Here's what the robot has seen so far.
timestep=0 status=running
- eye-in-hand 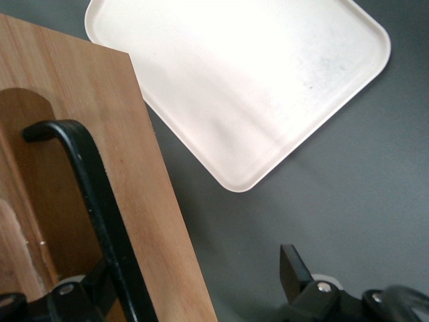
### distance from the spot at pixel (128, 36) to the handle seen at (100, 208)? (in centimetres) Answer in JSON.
{"answer_cm": 36.9}

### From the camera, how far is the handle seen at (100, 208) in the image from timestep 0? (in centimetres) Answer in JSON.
{"answer_cm": 11.0}

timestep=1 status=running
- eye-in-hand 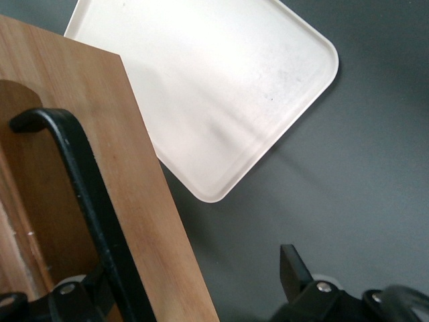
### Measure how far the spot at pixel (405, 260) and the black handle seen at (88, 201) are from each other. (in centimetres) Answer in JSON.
{"answer_cm": 36.5}

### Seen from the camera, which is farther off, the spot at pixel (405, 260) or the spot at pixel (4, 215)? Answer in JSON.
{"answer": "spot at pixel (405, 260)"}

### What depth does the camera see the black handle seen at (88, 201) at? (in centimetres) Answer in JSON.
{"answer_cm": 10.9}

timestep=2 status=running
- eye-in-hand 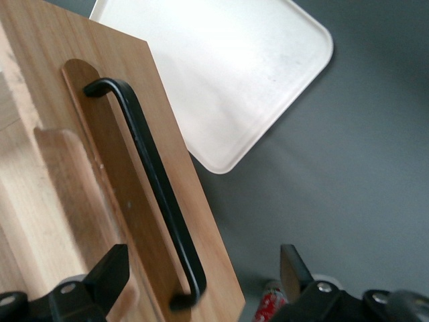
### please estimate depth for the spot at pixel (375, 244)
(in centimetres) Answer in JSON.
{"answer_cm": 37.5}

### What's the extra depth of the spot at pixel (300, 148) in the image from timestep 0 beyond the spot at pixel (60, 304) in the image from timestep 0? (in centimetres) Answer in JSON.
{"answer_cm": 25.0}

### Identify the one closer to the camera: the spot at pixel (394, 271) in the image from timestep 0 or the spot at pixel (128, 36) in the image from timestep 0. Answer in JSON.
{"answer": "spot at pixel (394, 271) in the image from timestep 0"}

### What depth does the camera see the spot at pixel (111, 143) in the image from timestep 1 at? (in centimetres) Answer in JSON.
{"answer_cm": 17.7}

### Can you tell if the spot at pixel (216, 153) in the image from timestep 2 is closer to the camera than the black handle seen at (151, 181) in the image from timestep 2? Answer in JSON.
{"answer": false}

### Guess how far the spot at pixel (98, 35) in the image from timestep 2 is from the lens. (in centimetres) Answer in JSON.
{"answer_cm": 21.1}

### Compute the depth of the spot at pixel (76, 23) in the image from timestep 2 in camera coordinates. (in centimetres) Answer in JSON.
{"answer_cm": 19.2}

